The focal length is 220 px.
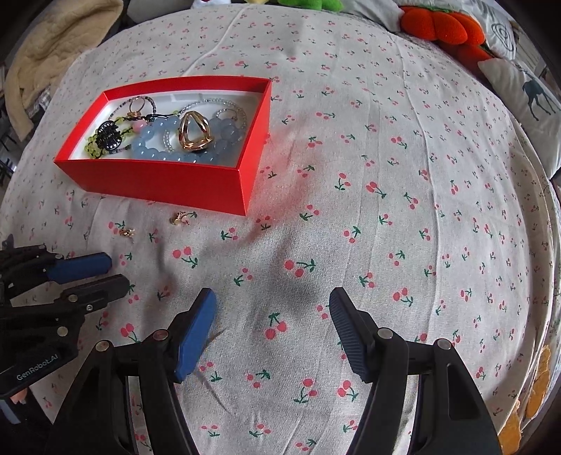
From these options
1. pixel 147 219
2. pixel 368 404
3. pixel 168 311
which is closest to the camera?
pixel 368 404

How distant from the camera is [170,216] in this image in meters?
0.152

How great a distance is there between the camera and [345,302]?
9.7 cm

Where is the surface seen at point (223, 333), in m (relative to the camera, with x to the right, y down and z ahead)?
(-0.033, 0.061, 0.124)

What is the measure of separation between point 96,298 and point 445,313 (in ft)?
0.851

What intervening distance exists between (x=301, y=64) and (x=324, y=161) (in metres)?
0.167

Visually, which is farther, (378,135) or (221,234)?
(378,135)

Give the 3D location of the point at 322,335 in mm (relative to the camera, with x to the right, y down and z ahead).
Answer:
(30, 62, 124)

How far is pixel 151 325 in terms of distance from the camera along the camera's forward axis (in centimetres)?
12.4

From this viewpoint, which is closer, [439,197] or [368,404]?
[368,404]

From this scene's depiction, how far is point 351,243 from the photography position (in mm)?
144

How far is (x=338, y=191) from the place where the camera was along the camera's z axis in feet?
0.516

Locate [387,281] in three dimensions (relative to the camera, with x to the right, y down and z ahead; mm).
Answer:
(80, 32, 135)

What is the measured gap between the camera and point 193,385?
106 mm

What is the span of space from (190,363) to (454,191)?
0.258m

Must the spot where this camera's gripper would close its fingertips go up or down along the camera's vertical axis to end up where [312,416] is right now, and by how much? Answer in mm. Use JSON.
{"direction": "down", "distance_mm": 77}

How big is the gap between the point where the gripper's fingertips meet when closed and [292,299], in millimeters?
11

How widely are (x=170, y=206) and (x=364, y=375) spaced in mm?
165

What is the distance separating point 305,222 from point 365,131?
0.122 metres

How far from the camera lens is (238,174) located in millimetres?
107

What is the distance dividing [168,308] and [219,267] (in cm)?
4.7

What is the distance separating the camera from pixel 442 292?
0.434 feet

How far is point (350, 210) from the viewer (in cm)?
15.1

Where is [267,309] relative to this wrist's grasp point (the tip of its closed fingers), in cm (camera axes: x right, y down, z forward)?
(-0.6, 1.0, 0.2)

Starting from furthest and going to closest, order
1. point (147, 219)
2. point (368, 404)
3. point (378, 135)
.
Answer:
point (378, 135) > point (147, 219) > point (368, 404)

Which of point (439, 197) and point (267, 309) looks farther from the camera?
point (439, 197)

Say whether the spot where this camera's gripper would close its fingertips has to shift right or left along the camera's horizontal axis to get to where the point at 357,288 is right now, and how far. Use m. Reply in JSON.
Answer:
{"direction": "right", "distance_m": 0.054}
